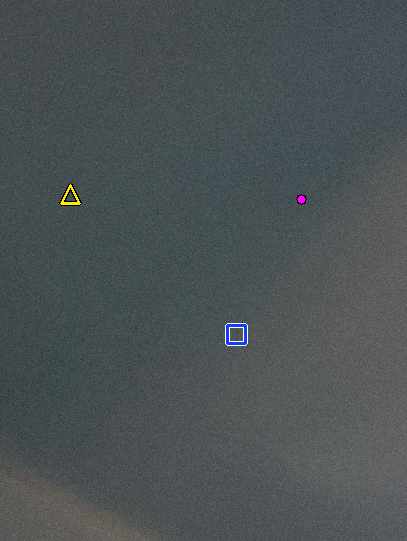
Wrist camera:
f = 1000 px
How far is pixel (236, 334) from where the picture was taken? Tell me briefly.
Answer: Somewhere near 13.7 cm.
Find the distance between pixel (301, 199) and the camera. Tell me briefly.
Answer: About 13.1 cm from the camera.
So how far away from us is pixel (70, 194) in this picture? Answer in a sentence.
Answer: It's roughly 12.7 cm from the lens.
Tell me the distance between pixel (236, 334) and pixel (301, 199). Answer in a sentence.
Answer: The distance is about 2.1 cm.
